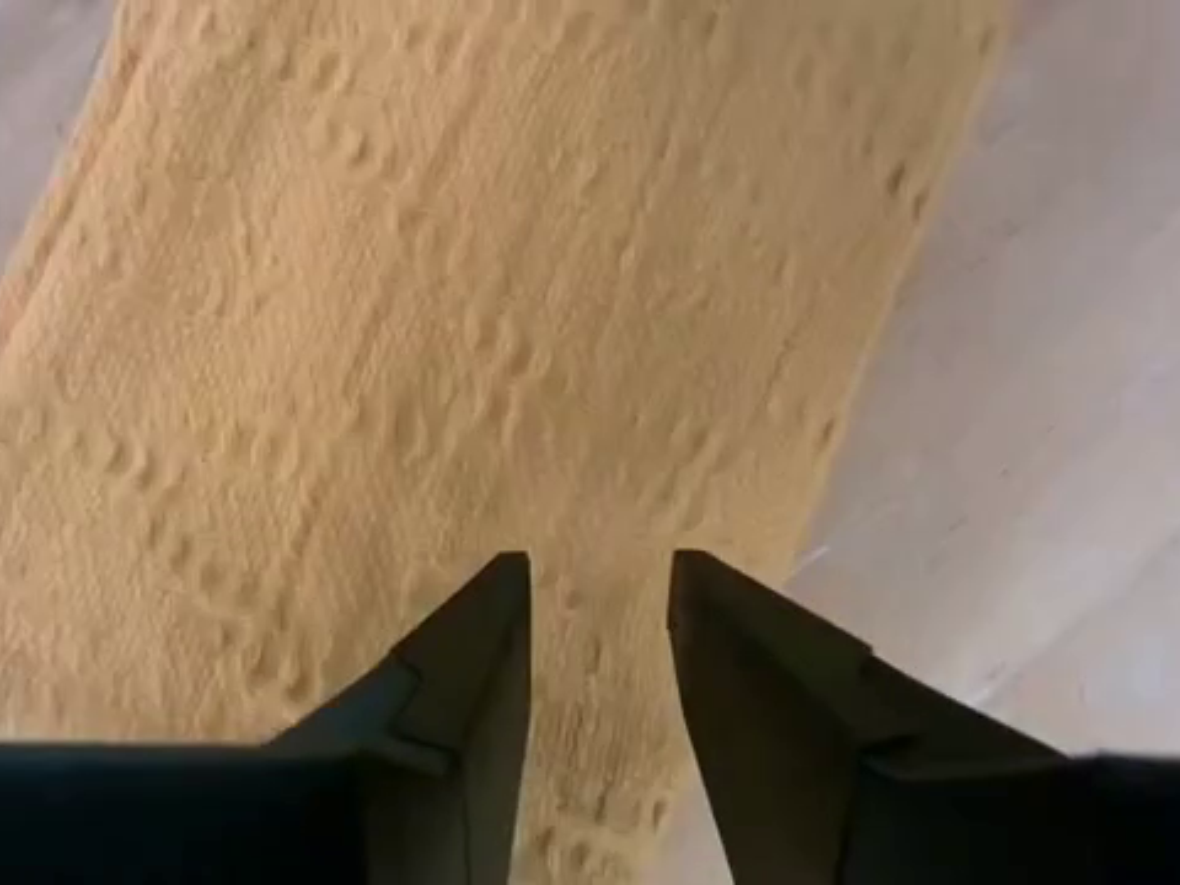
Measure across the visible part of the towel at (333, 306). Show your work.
Physical size ≈ 16.7 cm
Opposite edges: (47, 192), (814, 499)
Size in the image = √((814 - 47)² + (499 - 192)²) = 826 px
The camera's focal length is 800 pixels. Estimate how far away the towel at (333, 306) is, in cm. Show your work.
Distance from the camera = focal length · physical size / size in the image = 800 · 16.7 / 826 = 16.2 cm
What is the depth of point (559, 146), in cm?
15.8
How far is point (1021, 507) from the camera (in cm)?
15.6
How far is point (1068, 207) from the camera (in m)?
0.159
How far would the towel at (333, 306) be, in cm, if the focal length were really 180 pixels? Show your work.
Distance from the camera = focal length · physical size / size in the image = 180 · 16.7 / 826 = 3.6 cm
